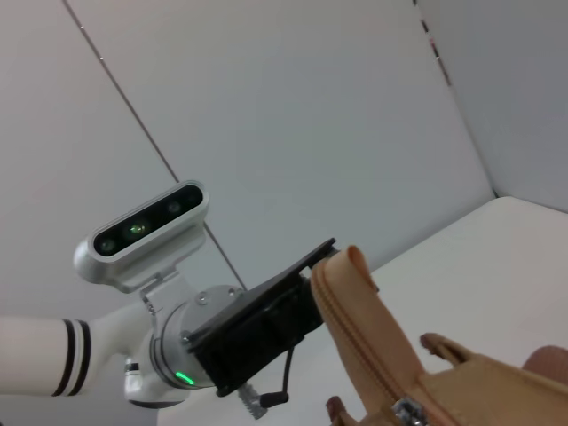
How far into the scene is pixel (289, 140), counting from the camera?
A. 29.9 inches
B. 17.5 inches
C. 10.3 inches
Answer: A
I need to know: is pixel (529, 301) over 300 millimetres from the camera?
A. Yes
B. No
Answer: A
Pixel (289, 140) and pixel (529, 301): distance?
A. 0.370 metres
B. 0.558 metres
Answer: A
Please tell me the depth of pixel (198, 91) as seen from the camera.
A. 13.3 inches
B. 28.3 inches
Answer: B
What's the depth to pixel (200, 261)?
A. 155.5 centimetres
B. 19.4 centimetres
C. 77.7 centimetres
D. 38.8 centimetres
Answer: C
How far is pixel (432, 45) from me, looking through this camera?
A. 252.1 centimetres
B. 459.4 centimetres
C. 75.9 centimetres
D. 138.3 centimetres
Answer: C
